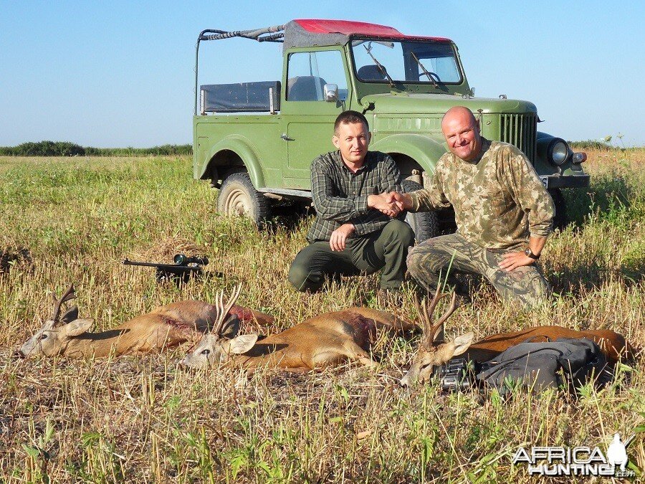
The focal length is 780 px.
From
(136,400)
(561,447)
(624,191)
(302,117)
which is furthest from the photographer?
(624,191)

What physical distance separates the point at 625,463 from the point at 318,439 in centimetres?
110

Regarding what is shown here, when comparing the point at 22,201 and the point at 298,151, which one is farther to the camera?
the point at 22,201

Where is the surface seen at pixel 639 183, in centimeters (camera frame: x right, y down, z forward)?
(420, -77, 1034)

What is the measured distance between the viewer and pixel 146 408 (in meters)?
3.50

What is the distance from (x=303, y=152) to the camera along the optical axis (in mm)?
8547

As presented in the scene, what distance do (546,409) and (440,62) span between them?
6.34 meters

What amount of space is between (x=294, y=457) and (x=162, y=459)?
57 centimetres

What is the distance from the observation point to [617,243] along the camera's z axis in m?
7.64

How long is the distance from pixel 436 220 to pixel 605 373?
3370 millimetres

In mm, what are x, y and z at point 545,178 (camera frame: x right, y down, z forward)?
(2222, -635, 7762)

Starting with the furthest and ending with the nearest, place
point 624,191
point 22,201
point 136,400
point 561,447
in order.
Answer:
point 22,201 > point 624,191 > point 136,400 > point 561,447

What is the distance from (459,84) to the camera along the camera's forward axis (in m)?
8.86

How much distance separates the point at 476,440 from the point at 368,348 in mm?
1490

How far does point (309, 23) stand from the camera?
8.66 m

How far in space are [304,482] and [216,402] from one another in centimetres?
93

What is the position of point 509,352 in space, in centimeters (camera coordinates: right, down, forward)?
(93, 55, 389)

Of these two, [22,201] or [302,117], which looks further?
[22,201]

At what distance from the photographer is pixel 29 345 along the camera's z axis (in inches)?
176

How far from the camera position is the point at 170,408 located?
10.9 feet

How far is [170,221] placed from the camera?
9.21 meters

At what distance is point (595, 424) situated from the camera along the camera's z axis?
321cm

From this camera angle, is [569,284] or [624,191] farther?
[624,191]
